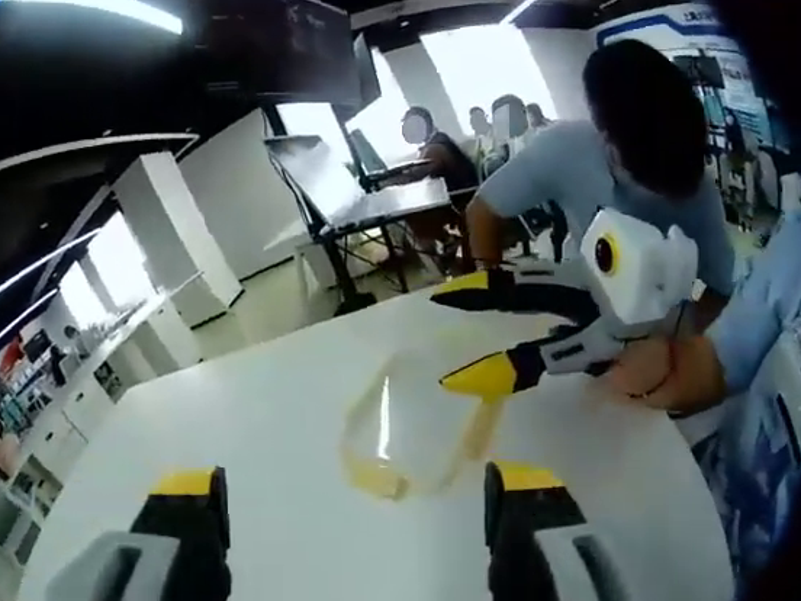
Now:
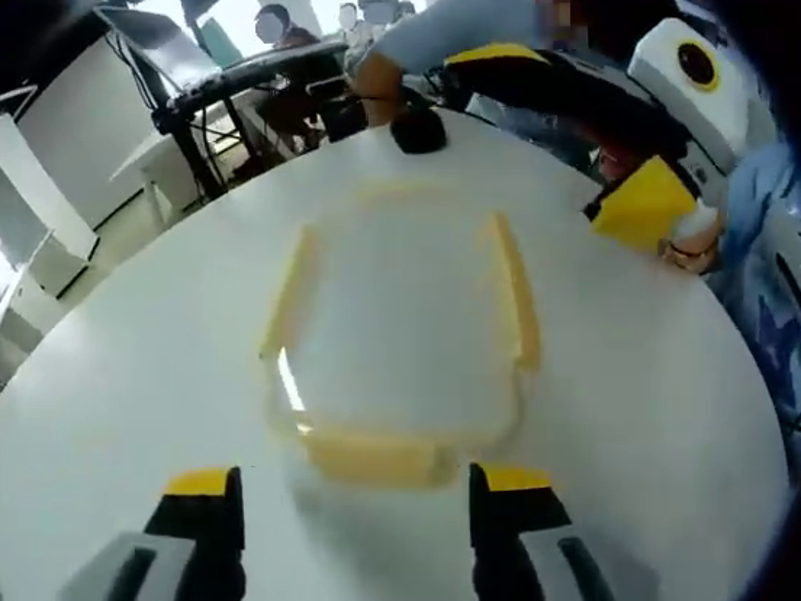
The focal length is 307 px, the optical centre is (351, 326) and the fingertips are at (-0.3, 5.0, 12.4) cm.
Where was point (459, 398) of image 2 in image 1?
[426, 458]
